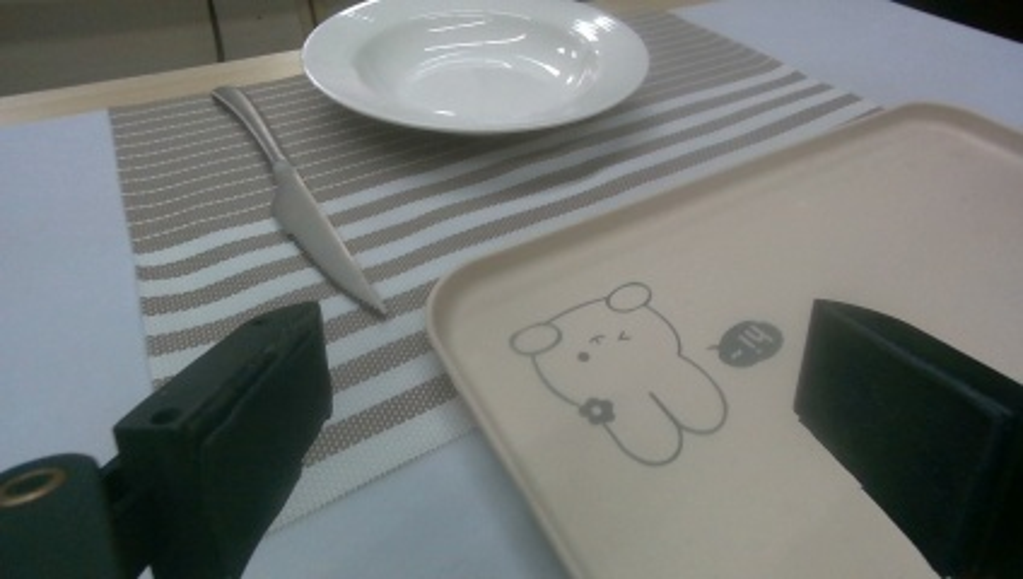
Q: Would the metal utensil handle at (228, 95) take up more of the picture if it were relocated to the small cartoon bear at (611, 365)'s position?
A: yes
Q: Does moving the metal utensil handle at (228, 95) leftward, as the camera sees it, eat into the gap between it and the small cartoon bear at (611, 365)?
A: no
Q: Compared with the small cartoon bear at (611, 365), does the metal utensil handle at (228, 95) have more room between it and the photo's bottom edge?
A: yes
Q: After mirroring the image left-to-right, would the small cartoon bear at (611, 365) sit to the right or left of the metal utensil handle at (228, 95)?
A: left
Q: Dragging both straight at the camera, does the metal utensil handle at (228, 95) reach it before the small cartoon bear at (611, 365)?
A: no
